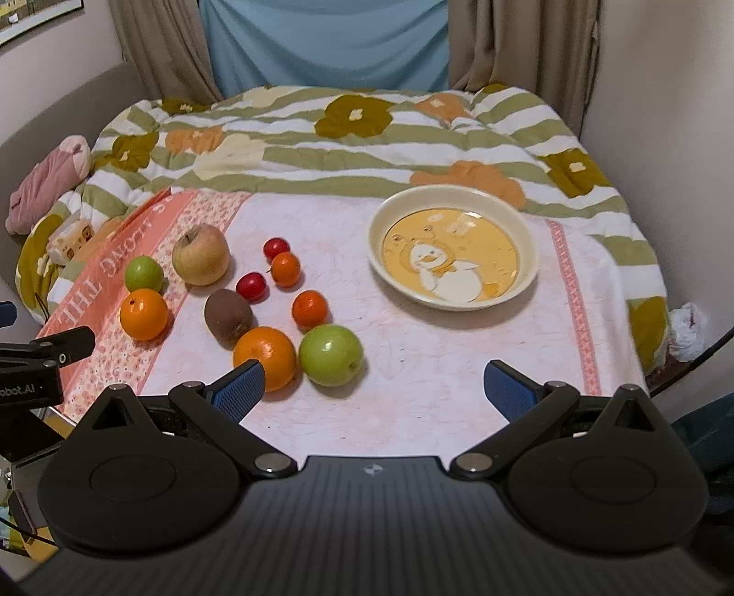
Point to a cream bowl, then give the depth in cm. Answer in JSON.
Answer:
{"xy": [528, 271], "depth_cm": 34.2}

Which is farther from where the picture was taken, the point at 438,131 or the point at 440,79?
the point at 440,79

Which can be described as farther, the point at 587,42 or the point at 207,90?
the point at 207,90

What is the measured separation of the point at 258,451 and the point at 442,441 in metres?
0.235

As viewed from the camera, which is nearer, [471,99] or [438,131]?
[438,131]

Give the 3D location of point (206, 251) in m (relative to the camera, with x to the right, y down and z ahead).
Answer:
(-0.182, -0.033, 0.345)

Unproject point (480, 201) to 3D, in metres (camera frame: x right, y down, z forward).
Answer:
(0.142, -0.106, 0.424)

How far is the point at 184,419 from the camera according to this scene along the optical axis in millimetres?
73

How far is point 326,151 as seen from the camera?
35.49 inches

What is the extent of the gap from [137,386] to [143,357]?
0.037 meters

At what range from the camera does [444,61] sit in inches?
51.08

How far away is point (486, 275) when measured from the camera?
14.41 inches

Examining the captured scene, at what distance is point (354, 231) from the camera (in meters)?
0.429

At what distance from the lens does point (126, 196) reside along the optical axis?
0.857m

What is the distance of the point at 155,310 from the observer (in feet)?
1.040

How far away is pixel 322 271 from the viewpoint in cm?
38.9

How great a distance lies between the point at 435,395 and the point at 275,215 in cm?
32.3

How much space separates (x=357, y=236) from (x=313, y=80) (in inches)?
53.80

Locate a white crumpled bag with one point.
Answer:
[686,328]
